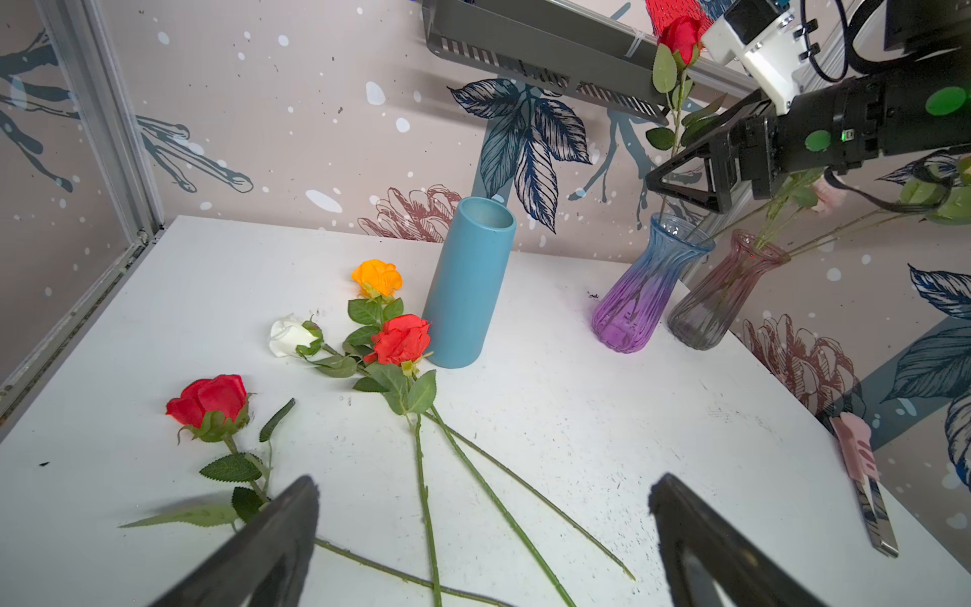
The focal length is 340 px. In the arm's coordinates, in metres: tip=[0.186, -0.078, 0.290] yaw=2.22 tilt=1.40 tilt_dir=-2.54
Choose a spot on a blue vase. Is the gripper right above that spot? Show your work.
Blue vase: at (463, 294)
Where the gripper would land: below the image
Offset right in the image ≈ 0.022 m
Offset up in the image ≈ 0.287 m
Image right, in the arm's axes = (cos(yaw), sin(yaw)) = (cos(2.22), sin(2.22)) = (-0.605, 0.797)
Image up, in the arm's axes = (-sin(yaw), cos(yaw)) = (-0.797, -0.605)
Move = offset right × image right + offset up × image up = 0.022 × (-0.605, 0.797) + 0.287 × (-0.797, -0.605) = (-0.242, -0.156) m
Target = tip + move = (0.186, -0.078) + (-0.242, -0.156) = (-0.056, -0.234) m
Distance to move = √((-0.242)² + (-0.156)²) = 0.288 m
Lined up (within 0.02 m)? 0.288 ≥ 0.02, so no
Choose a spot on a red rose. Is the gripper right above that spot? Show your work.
Red rose: at (402, 340)
Where the gripper would land: below the image
Offset right in the image ≈ -0.038 m
Offset up in the image ≈ 0.256 m
Image right, in the arm's axes = (cos(yaw), sin(yaw)) = (cos(2.22), sin(2.22)) = (-0.605, 0.797)
Image up, in the arm's axes = (-sin(yaw), cos(yaw)) = (-0.797, -0.605)
Move = offset right × image right + offset up × image up = -0.038 × (-0.605, 0.797) + 0.256 × (-0.797, -0.605) = (-0.181, -0.185) m
Target = tip + move = (0.186, -0.078) + (-0.181, -0.185) = (0.005, -0.263) m
Distance to move = √((-0.181)² + (-0.185)²) = 0.259 m
Lined up (within 0.02 m)? 0.259 ≥ 0.02, so no
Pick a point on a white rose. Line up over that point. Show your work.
White rose: at (288, 334)
Where the gripper would land: below the image
Offset right in the image ≈ -0.172 m
Offset up in the image ≈ 0.264 m
Image right, in the arm's axes = (cos(yaw), sin(yaw)) = (cos(2.22), sin(2.22)) = (-0.605, 0.797)
Image up, in the arm's axes = (-sin(yaw), cos(yaw)) = (-0.797, -0.605)
Move = offset right × image right + offset up × image up = -0.172 × (-0.605, 0.797) + 0.264 × (-0.797, -0.605) = (-0.106, -0.297) m
Target = tip + move = (0.186, -0.078) + (-0.106, -0.297) = (0.080, -0.375) m
Distance to move = √((-0.106)² + (-0.297)²) = 0.315 m
Lined up already (within 0.02 m)? 0.315 ≥ 0.02, so no
